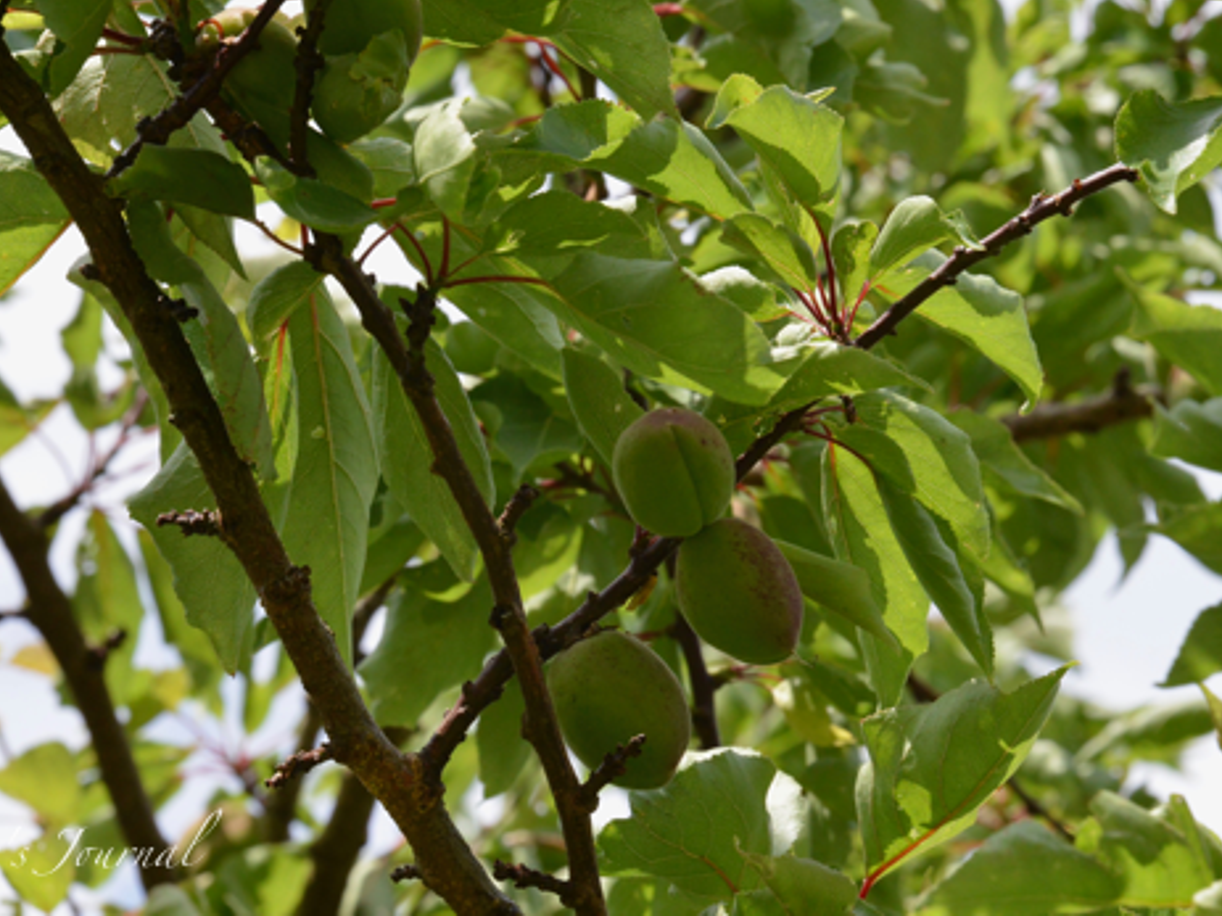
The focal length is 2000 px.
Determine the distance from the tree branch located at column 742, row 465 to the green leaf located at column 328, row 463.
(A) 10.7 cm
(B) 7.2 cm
A
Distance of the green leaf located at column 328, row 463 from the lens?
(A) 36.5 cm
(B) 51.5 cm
B
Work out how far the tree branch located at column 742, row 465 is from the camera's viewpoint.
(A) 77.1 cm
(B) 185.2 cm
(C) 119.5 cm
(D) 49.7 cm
D
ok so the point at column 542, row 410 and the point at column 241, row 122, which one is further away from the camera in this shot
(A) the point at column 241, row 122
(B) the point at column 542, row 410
B
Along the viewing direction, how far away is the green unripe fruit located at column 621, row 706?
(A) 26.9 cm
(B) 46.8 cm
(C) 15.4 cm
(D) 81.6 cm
B
